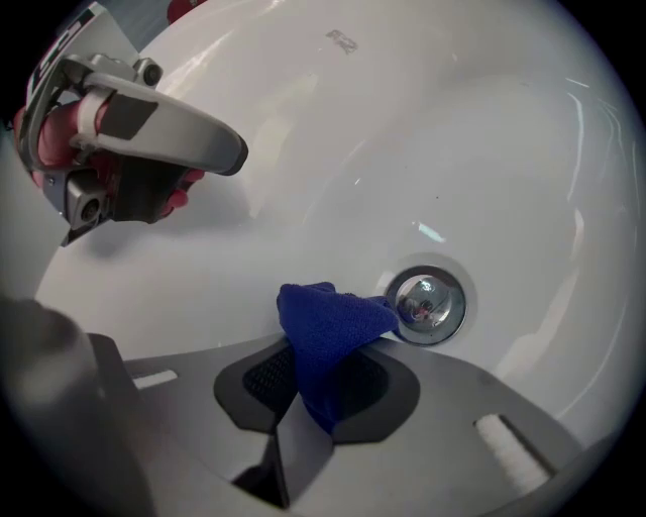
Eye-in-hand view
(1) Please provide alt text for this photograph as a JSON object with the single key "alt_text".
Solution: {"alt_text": "A wrist-level view of a gripper holding a blue cloth inside a glossy white basin, with a second gripping device at the upper left."}
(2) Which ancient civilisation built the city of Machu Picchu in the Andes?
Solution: Machu Picchu was built by the Inca civilisation in the fifteenth century.
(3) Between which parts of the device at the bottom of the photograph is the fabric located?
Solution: Between its two gripper jaws
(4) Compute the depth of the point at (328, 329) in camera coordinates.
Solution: 3 inches
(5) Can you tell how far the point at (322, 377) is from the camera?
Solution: 3 inches
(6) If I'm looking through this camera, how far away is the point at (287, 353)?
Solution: 3 inches
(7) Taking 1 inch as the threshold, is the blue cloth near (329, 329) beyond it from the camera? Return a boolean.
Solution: true
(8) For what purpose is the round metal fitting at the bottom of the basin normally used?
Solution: Draining water
